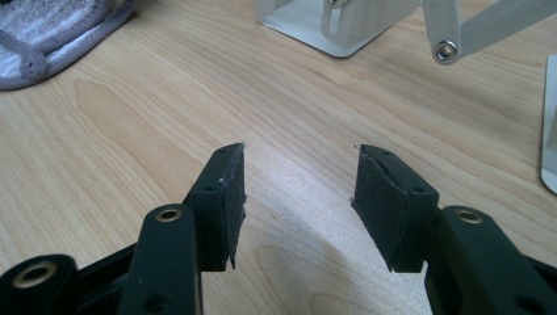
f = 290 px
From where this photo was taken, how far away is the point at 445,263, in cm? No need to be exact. 6 centimetres.
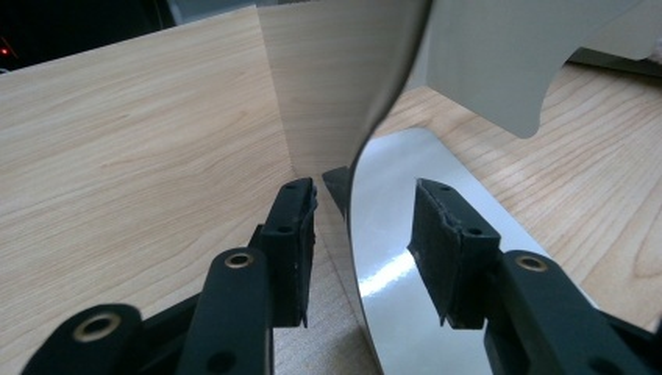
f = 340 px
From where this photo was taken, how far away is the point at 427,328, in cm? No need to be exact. 13 centimetres.
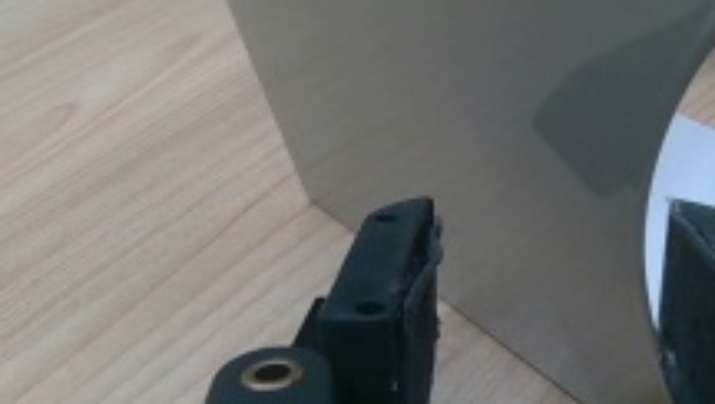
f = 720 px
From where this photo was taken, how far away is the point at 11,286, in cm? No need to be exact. 20 centimetres.
